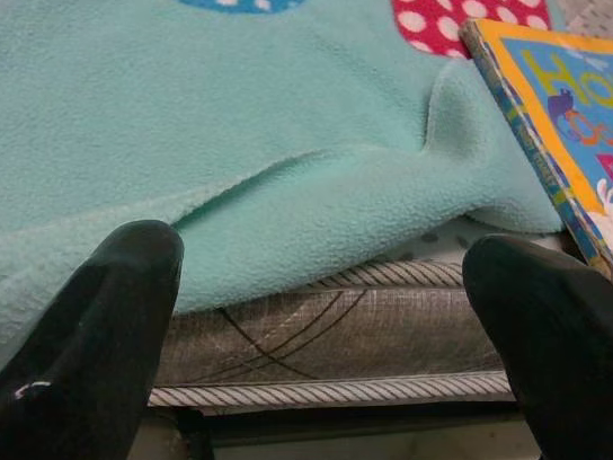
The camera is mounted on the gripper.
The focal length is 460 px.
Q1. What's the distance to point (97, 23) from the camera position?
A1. 21.4 centimetres

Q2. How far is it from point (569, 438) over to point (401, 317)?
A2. 13.3 centimetres

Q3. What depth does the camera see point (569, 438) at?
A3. 6.9 centimetres

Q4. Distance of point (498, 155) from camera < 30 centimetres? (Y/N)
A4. Y

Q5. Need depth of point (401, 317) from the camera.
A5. 20.2 centimetres

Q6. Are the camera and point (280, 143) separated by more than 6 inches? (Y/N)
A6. Y

